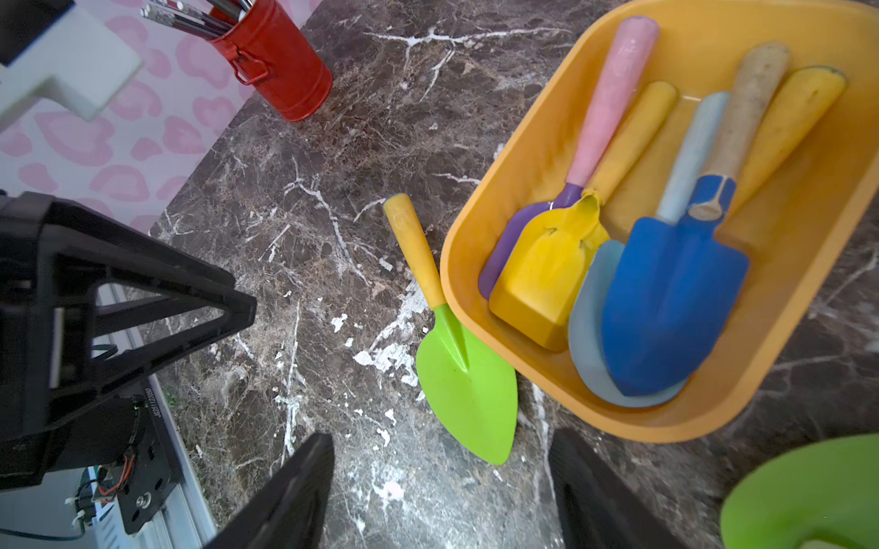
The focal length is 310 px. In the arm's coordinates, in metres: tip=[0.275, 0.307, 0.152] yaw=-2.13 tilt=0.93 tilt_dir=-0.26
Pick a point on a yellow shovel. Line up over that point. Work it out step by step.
Yellow shovel: at (563, 237)
Spot straight below the gripper: (508, 434)
Offset right in the picture ≈ 0.052 m
Offset up in the picture ≈ 0.116 m
Picture right, in the arm's axes = (cos(yaw), sin(yaw)) = (cos(-2.13), sin(-2.13)) = (-0.531, -0.848)
Picture up, in the arm's axes = (-sin(yaw), cos(yaw)) = (0.848, -0.531)
Move = offset right · picture right + offset up · picture up = 0.052 · (-0.531, -0.848) + 0.116 · (0.848, -0.531) = (0.071, -0.106) m
New position = tip + move = (0.275, 0.307) + (0.071, -0.106) = (0.346, 0.201) m
Length of the move = √(0.071² + (-0.106)²) = 0.128 m
Lined up before moving (within 0.02 m)? 0.128 ≥ 0.02, so no
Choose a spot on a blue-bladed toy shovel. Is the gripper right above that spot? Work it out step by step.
Blue-bladed toy shovel: at (673, 294)
Spot straight below the gripper: (508, 434)
Offset right in the picture ≈ 0.104 m
Offset up in the picture ≈ 0.070 m
Picture right, in the arm's axes = (cos(yaw), sin(yaw)) = (cos(-2.13), sin(-2.13)) = (-0.531, -0.848)
Picture up, in the arm's axes = (-sin(yaw), cos(yaw)) = (0.848, -0.531)
Move = offset right · picture right + offset up · picture up = 0.104 · (-0.531, -0.848) + 0.070 · (0.848, -0.531) = (0.004, -0.125) m
New position = tip + move = (0.275, 0.307) + (0.004, -0.125) = (0.279, 0.182) m
Length of the move = √(0.004² + (-0.125)²) = 0.125 m
Lined up (within 0.02 m)? 0.125 ≥ 0.02, so no
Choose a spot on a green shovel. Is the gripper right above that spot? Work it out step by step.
Green shovel: at (468, 380)
Spot straight below the gripper: (508, 434)
Offset right in the picture ≈ -0.027 m
Offset up in the picture ≈ 0.034 m
Picture right, in the arm's axes = (cos(yaw), sin(yaw)) = (cos(-2.13), sin(-2.13)) = (-0.531, -0.848)
Picture up, in the arm's axes = (-sin(yaw), cos(yaw)) = (0.848, -0.531)
Move = offset right · picture right + offset up · picture up = -0.027 · (-0.531, -0.848) + 0.034 · (0.848, -0.531) = (0.043, 0.005) m
New position = tip + move = (0.275, 0.307) + (0.043, 0.005) = (0.318, 0.312) m
Length of the move = √(0.043² + 0.005²) = 0.043 m
Lined up (within 0.02 m)? 0.043 ≥ 0.02, so no
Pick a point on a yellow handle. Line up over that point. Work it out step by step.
Yellow handle: at (398, 204)
Spot straight below the gripper: (508, 434)
Offset right in the picture ≈ -0.074 m
Offset up in the picture ≈ 0.167 m
Picture right, in the arm's axes = (cos(yaw), sin(yaw)) = (cos(-2.13), sin(-2.13)) = (-0.531, -0.848)
Picture up, in the arm's axes = (-sin(yaw), cos(yaw)) = (0.848, -0.531)
Move = offset right · picture right + offset up · picture up = -0.074 · (-0.531, -0.848) + 0.167 · (0.848, -0.531) = (0.181, -0.026) m
New position = tip + move = (0.275, 0.307) + (0.181, -0.026) = (0.456, 0.281) m
Length of the move = √(0.181² + (-0.026)²) = 0.183 m
Lined up before moving (within 0.02 m)? 0.183 ≥ 0.02, so no
